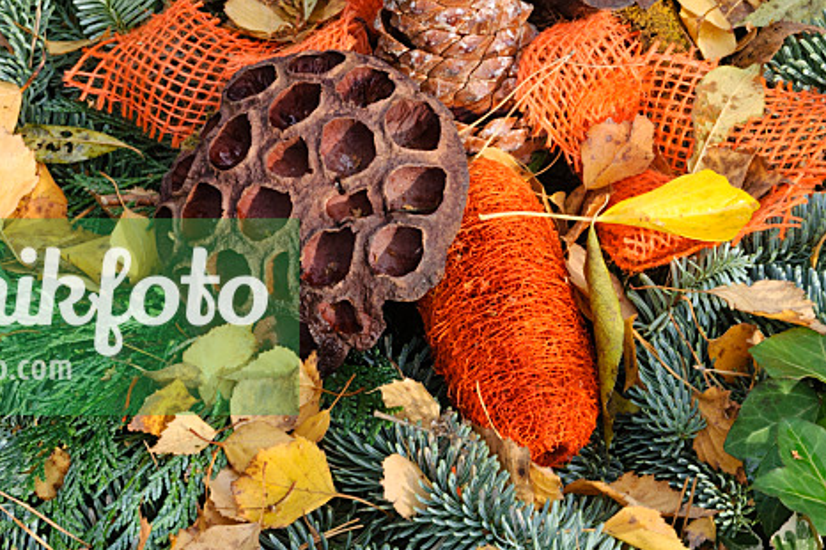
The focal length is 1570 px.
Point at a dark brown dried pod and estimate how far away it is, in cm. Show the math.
Pixel: (334, 183)
Edges: (236, 73), (428, 291)
Size in pixels = sqrt((428 - 236)^2 + (291 - 73)^2) = 290 px
Actual size ≈ 9.5 cm
Depth = focal length * actual size / size in pixels = 1570 * 9.5 / 290 = 51.4 cm
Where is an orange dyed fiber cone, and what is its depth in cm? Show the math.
Pixel: (513, 320)
Edges: (477, 157), (546, 465)
Size in pixels = sqrt((546 - 477)^2 + (465 - 157)^2) = 316 px
Actual size ≈ 10.6 cm
Depth = focal length * actual size / size in pixels = 1570 * 10.6 / 316 = 52.7 cm
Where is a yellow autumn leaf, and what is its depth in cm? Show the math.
Pixel: (688, 208)
Edges: (600, 213), (754, 206)
Size in pixels = sqrt((754 - 600)^2 + (213 - 206)^2) = 154 px
Actual size ≈ 5.4 cm
Depth = focal length * actual size / size in pixels = 1570 * 5.4 / 154 = 55.1 cm
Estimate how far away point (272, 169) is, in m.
0.509
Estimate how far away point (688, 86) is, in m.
0.594
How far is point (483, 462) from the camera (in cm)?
50.4
